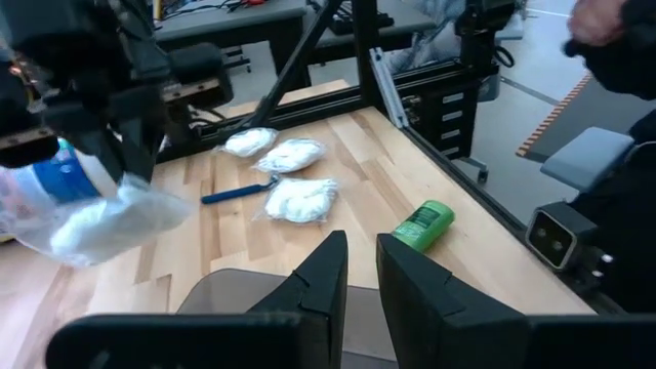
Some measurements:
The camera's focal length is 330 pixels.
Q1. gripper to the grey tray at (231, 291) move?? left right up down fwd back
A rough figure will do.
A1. 90 mm to the left, 112 mm down, 121 mm forward

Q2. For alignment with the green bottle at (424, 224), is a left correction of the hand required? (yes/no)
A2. No

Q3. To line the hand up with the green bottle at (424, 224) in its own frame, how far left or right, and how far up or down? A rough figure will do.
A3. 86 mm to the right, 97 mm down

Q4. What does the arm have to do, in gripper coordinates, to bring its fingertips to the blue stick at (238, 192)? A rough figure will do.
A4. 143 mm to the left, 112 mm down, 345 mm forward

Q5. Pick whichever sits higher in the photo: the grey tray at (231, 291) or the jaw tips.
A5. The jaw tips

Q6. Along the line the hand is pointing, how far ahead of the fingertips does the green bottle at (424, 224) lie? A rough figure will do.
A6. About 212 mm

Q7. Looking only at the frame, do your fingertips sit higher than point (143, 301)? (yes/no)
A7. Yes

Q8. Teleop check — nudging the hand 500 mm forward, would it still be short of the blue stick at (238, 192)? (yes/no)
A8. No

